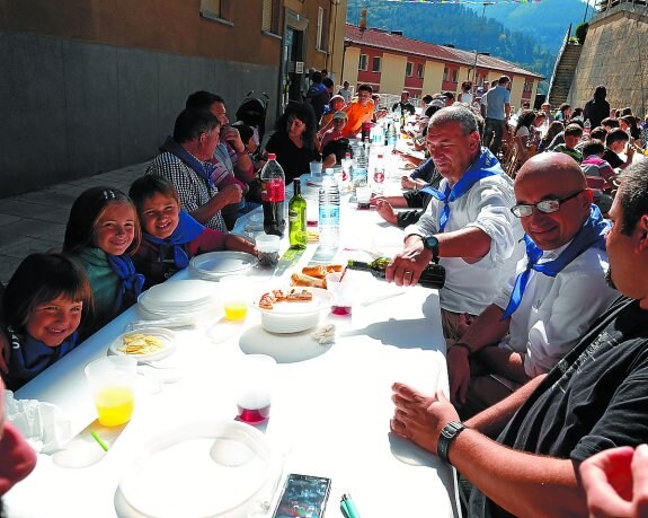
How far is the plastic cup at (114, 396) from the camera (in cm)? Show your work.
Endpoints: (110, 355), (110, 428)
Actual size: about 18.9 cm
Apparent size = 428 - 355 = 73 px
Focal length: about 510 px
Distance from the camera = focal length * actual size / apparent size = 510 * 18.9 / 73 = 132.0 cm
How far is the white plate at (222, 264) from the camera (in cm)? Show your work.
Endpoints: (187, 268), (257, 262)
Actual size: about 35.0 cm
Apparent size = sqrt((257 - 187)^2 + (268 - 262)^2) = 70 px
Distance from the camera = focal length * actual size / apparent size = 510 * 35.0 / 70 = 255.0 cm
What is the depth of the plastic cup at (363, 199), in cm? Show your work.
Endpoints: (363, 186), (363, 209)
Actual size: about 17.6 cm
Apparent size = 209 - 186 = 23 px
Distance from the camera = focal length * actual size / apparent size = 510 * 17.6 / 23 = 390.3 cm
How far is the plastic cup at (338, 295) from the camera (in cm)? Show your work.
Endpoints: (334, 273), (340, 318)
Actual size: about 18.2 cm
Apparent size = sqrt((340 - 334)^2 + (318 - 273)^2) = 45 px
Distance from the camera = focal length * actual size / apparent size = 510 * 18.2 / 45 = 206.3 cm
